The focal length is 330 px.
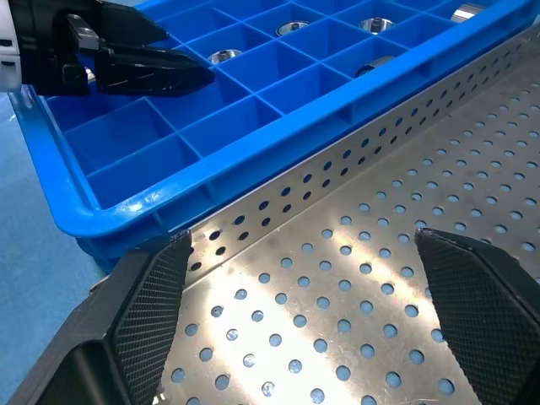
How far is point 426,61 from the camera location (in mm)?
213

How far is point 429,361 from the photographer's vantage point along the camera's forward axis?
0.16 m

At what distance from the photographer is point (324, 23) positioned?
0.927 ft

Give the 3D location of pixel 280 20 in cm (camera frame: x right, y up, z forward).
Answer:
(1.5, 17.4, 31.3)

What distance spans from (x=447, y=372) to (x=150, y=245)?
0.491ft

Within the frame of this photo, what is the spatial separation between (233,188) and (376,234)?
93mm

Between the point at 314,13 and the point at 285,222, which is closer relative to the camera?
the point at 285,222

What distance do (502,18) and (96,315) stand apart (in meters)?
0.32

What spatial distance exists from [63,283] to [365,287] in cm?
17.5

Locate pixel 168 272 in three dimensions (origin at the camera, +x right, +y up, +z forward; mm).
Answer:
(-24, -17, 83)

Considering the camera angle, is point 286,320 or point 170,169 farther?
point 170,169

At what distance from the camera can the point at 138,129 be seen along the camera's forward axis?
237 mm

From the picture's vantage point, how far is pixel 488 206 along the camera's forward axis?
0.21 meters

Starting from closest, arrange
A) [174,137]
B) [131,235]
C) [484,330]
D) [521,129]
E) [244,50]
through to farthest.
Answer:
1. [484,330]
2. [131,235]
3. [174,137]
4. [521,129]
5. [244,50]

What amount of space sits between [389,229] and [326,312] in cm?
6.7

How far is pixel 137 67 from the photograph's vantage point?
0.667ft

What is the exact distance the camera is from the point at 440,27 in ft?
0.87

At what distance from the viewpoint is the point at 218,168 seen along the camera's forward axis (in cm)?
16.0

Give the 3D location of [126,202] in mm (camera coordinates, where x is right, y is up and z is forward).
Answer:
(-62, 1, 149)

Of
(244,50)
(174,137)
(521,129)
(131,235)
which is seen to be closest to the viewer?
(131,235)

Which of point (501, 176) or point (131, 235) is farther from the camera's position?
point (501, 176)

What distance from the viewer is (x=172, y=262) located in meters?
0.09

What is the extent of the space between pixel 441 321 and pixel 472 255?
0.078 feet
